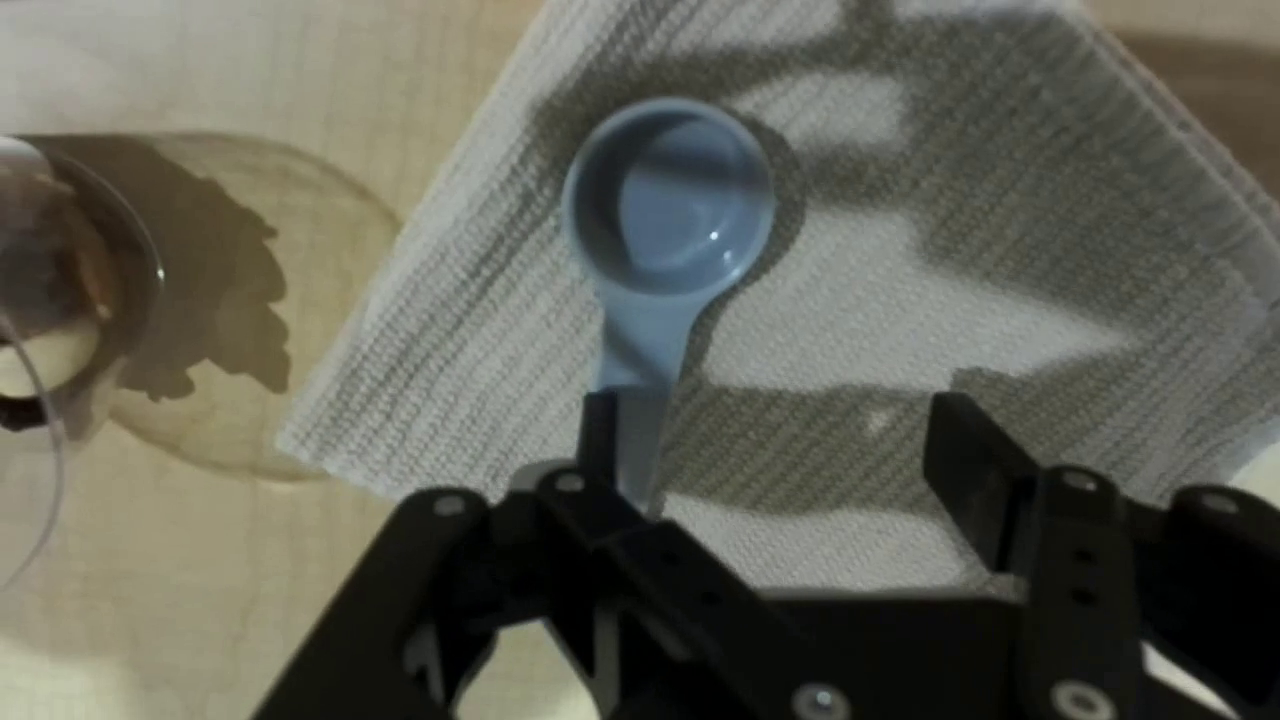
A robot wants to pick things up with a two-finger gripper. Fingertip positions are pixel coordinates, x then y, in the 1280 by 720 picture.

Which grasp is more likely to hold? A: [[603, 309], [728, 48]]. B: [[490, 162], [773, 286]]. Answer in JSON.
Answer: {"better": "B", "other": "finger_hits_object"}

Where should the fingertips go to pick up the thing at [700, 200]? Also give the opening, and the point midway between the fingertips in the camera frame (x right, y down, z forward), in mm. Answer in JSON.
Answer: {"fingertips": [[496, 171], [750, 299]], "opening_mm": 62, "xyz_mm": [-3, -26, 156]}

